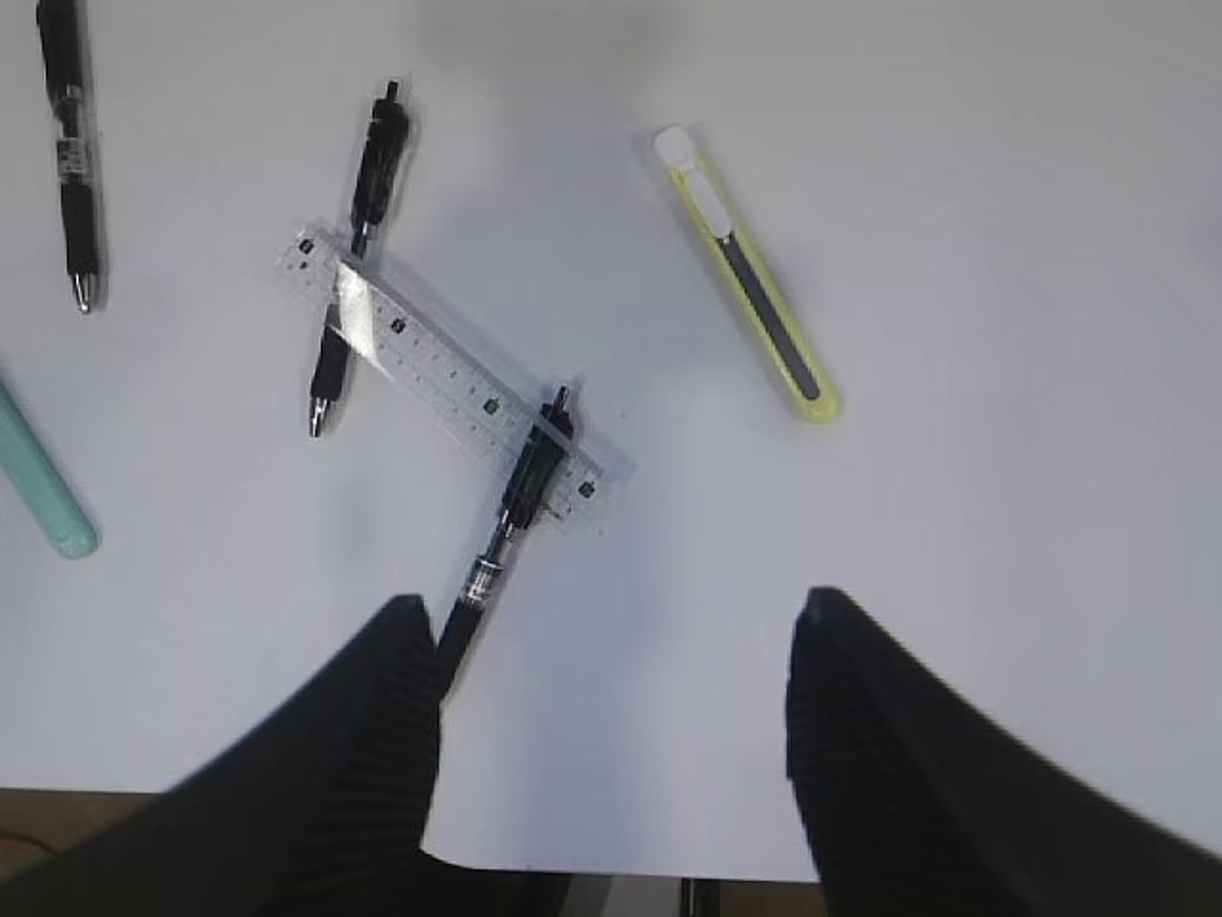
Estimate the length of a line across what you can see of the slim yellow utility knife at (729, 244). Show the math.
True size: about 12.8 cm
Endpoints: (665, 128), (827, 421)
Size in pixels = sqrt((827 - 665)^2 + (421 - 128)^2) = 335 px
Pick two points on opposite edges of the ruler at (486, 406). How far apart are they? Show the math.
True size: about 16.2 cm
Endpoints: (296, 238), (600, 506)
Size in pixels = sqrt((600 - 296)^2 + (506 - 238)^2) = 405 px
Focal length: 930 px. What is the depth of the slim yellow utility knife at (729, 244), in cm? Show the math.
Depth = focal length * true size / size in pixels = 930 * 12.8 / 335 = 35.5 cm
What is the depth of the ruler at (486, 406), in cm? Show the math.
Depth = focal length * true size / size in pixels = 930 * 16.2 / 405 = 37.2 cm
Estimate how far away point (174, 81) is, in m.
0.400
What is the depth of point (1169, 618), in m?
0.344
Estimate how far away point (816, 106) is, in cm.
36.6
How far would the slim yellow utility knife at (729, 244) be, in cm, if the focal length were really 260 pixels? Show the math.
Depth = focal length * true size / size in pixels = 260 * 12.8 / 335 = 9.9 cm
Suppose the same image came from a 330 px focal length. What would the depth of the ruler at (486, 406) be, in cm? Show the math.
Depth = focal length * true size / size in pixels = 330 * 16.2 / 405 = 13.2 cm
